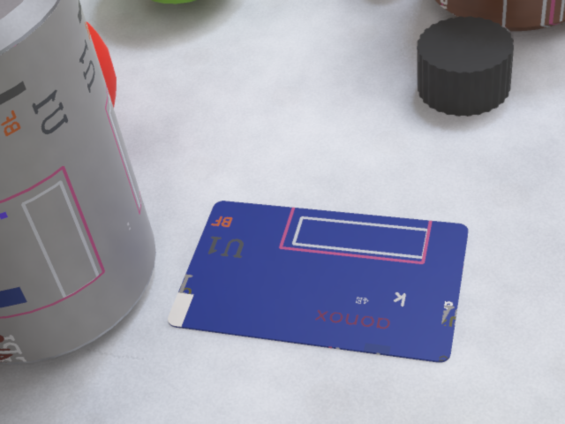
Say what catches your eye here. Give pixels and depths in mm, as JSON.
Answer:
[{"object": "cap", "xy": [464, 65], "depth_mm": 320}]

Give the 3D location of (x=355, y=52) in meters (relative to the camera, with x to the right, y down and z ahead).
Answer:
(0.029, -0.064, 0.366)

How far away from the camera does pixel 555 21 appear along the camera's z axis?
1.161 feet

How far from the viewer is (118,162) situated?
0.847ft

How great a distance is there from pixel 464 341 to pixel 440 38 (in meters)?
0.122

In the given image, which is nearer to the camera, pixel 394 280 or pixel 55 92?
pixel 55 92

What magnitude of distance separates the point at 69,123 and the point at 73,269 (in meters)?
0.045

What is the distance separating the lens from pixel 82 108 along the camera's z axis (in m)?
0.234

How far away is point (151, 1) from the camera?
1.344ft

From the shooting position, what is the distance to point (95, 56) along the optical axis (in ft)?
0.806

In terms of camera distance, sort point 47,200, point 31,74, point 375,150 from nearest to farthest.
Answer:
point 31,74 < point 47,200 < point 375,150

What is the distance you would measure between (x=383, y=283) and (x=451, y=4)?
139mm

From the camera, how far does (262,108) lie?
1.141ft

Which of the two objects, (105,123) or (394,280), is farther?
(394,280)

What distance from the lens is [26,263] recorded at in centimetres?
24.3

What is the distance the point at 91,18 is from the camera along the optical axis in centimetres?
40.6

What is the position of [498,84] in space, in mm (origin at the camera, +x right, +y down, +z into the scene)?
(77, -45, 325)

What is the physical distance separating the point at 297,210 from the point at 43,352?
9.4 centimetres
